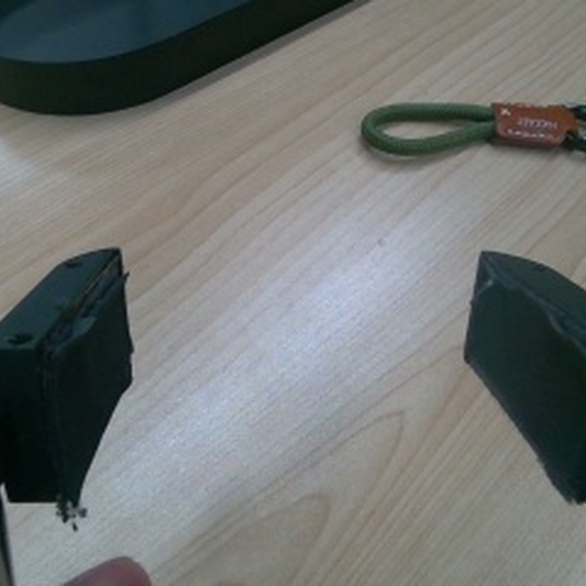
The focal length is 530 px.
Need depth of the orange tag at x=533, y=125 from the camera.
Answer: ~24.4 centimeters
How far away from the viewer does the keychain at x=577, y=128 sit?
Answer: ~24.6 centimeters
